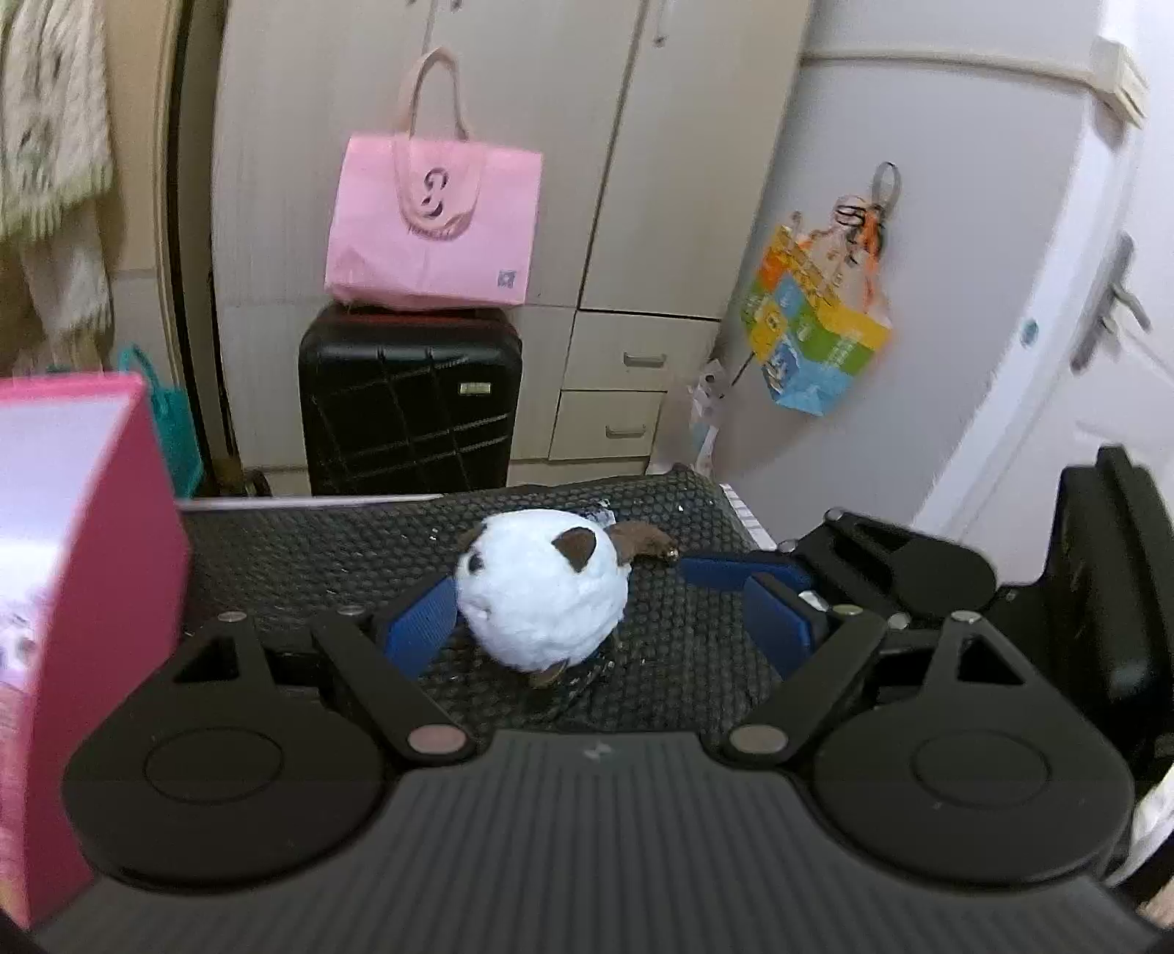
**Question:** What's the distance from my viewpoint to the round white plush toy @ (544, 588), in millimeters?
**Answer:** Around 213 mm

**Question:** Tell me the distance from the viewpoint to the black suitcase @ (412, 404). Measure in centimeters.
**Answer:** Around 79.4 cm

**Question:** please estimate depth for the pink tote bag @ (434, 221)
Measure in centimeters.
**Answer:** Around 74.3 cm

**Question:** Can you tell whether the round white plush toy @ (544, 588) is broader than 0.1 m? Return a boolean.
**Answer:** False

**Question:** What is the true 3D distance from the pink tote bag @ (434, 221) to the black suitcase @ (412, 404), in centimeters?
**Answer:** Around 28.0 cm

